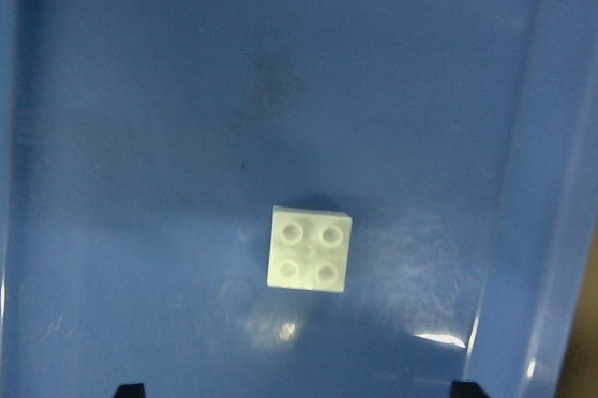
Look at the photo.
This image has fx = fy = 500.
The approach depth from the fingertips to the blue tray at pixel x=121, y=108 is about 61 mm.
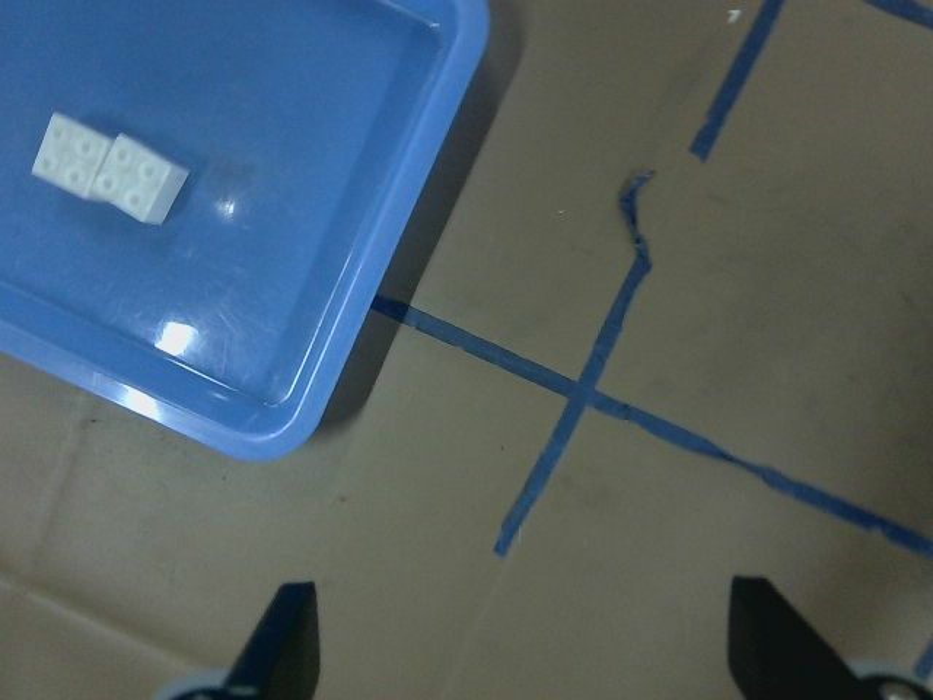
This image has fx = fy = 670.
The approach depth from the fingertips to the blue tray at pixel x=306, y=110 is about 206 mm.
